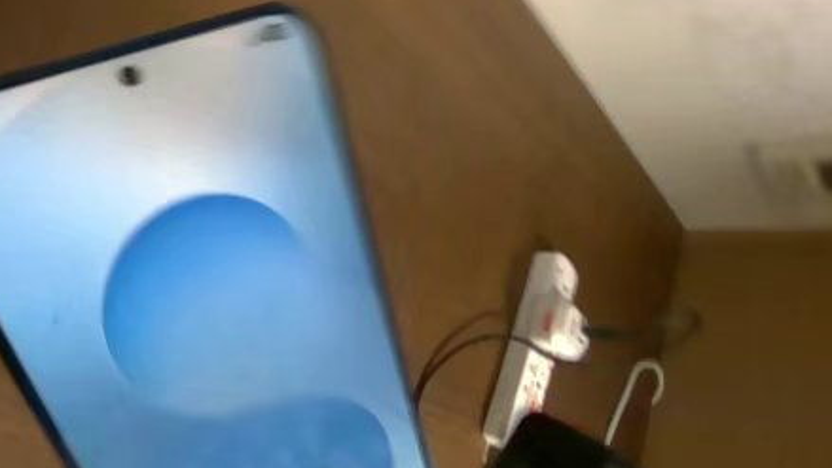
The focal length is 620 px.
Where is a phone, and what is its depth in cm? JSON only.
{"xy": [127, 177], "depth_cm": 10.8}
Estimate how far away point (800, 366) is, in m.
0.810
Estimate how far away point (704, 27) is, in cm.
57.3
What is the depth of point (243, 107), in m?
0.114
